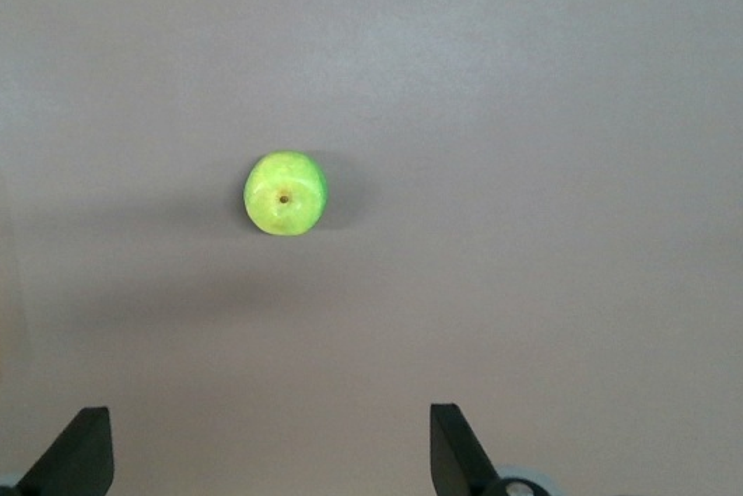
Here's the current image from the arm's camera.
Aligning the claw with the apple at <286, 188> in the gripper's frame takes 0.5 cm left and 4.8 cm up.
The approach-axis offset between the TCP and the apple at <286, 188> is 33.9 cm.
